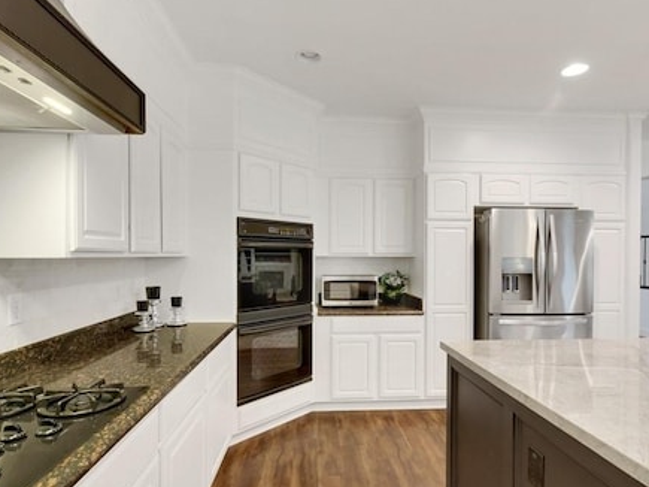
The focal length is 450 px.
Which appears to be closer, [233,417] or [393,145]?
[233,417]

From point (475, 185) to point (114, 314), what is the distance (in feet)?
9.97

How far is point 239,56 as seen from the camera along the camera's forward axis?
3.01 meters

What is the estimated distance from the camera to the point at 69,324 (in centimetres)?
214

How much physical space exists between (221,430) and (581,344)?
6.77 ft

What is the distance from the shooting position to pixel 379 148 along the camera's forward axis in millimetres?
4308

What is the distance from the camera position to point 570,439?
1216 millimetres

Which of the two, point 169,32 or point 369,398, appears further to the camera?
point 369,398

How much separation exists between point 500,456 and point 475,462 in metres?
0.28

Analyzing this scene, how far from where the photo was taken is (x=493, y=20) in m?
2.48

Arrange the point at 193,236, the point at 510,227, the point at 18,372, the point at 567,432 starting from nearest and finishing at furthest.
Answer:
the point at 567,432 → the point at 18,372 → the point at 193,236 → the point at 510,227

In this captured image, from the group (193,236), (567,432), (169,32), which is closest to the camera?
(567,432)

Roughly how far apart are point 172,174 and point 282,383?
1759 millimetres

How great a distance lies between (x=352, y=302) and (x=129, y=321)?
2016 mm

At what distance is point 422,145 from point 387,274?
1292mm

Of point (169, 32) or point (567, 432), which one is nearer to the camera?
point (567, 432)

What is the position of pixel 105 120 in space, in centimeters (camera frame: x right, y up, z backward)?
(-69, 38, -145)

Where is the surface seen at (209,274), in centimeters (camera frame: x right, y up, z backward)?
(-79, -22, -313)

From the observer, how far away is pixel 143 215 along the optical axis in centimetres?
235

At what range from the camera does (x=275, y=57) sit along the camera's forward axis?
302 centimetres

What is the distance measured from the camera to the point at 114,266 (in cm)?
265

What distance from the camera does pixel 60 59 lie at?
108 centimetres

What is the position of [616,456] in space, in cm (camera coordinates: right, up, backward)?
(68, -49, -99)
